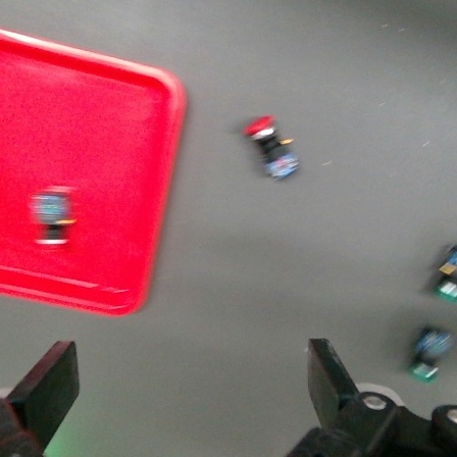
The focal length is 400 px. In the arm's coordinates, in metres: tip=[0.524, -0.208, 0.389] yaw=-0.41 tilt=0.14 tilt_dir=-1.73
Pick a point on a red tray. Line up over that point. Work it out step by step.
Red tray: pixel (47, 114)
Spot straight below the gripper: (202, 200)
Gap right in the image ≈ -0.194 m
Gap up in the image ≈ 0.118 m
Image right, in the arm's axes = (cos(yaw), sin(yaw)) = (cos(-0.41), sin(-0.41)) = (0.917, -0.399)
Image up, in the arm's axes = (-sin(yaw), cos(yaw)) = (0.399, 0.917)
Move = gap right × image right + gap up × image up = -0.194 × (0.917, -0.399) + 0.118 × (0.399, 0.917) = (-0.131, 0.186) m
New position = tip + move = (0.524, -0.208) + (-0.131, 0.186) = (0.393, -0.022) m
Distance to move = √((-0.131)² + 0.186²) = 0.228 m
Lined up before the move (within 0.02 m)? 0.228 ≥ 0.02, so no
